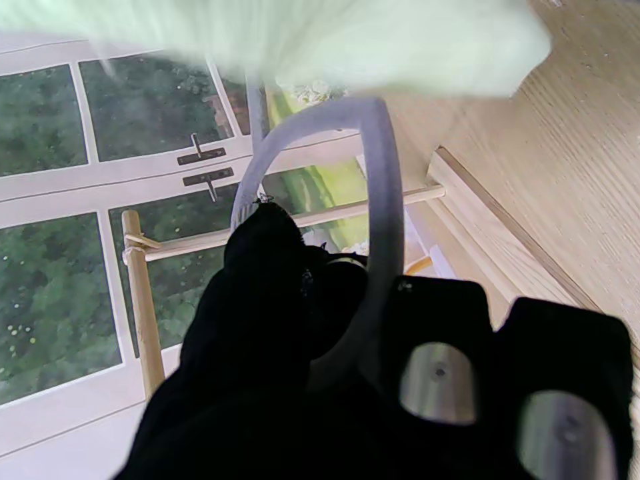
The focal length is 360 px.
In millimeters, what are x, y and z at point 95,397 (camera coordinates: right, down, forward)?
(-252, 176, 398)

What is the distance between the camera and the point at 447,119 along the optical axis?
15.55 inches

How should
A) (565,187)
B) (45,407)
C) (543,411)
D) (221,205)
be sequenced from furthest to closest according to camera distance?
(221,205)
(45,407)
(565,187)
(543,411)

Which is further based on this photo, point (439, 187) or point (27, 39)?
point (27, 39)

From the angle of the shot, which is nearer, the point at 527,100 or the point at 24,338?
the point at 527,100

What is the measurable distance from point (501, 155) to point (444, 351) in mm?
310

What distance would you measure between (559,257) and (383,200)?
0.27 m

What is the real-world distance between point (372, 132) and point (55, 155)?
587 mm

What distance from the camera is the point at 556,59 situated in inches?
10.89

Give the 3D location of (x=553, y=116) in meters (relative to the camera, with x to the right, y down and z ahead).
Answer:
(0.184, -0.097, 0.290)

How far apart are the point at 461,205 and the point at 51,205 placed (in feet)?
1.77

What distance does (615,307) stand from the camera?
28.9 cm

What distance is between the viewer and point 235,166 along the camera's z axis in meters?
0.59

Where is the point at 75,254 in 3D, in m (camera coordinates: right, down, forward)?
(-0.323, 0.019, 0.471)

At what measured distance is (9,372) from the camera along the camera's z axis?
393mm

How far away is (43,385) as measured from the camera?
394 mm

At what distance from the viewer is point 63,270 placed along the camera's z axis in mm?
459

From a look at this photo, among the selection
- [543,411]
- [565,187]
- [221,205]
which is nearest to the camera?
[543,411]

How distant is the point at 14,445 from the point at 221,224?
33.8cm

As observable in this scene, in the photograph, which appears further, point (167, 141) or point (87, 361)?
point (167, 141)

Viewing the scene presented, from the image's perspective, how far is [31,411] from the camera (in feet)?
1.25

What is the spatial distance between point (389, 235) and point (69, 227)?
52.0 centimetres

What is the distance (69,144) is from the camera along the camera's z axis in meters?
0.55
